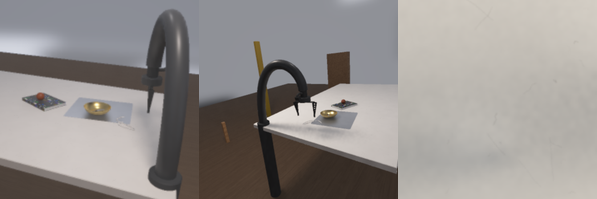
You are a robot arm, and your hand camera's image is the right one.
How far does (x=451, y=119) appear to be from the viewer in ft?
0.685

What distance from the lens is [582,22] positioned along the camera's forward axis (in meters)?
0.204

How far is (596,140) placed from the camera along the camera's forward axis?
21.3 centimetres

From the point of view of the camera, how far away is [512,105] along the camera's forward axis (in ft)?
0.685

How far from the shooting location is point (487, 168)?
0.213m

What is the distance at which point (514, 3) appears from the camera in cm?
20.2

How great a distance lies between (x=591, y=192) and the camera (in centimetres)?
21.7

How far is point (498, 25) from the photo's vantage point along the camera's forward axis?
20.3 cm
